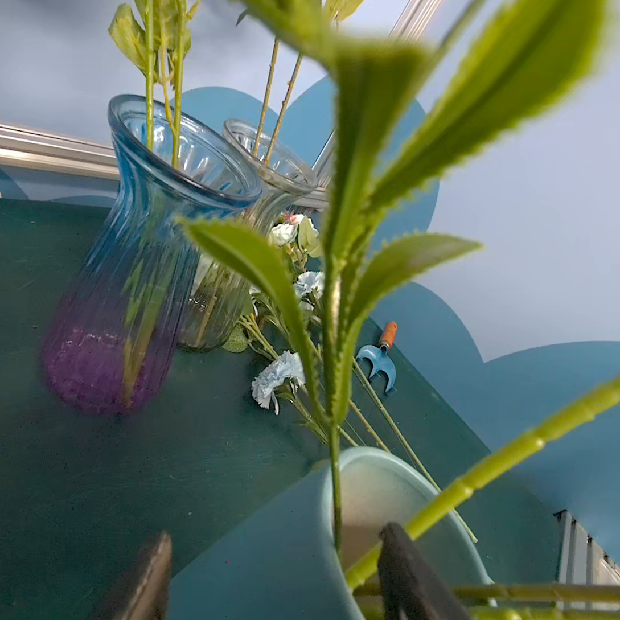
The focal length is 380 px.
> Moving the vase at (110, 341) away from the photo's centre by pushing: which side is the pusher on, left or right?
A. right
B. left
A.
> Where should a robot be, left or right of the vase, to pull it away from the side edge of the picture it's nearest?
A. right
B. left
A.
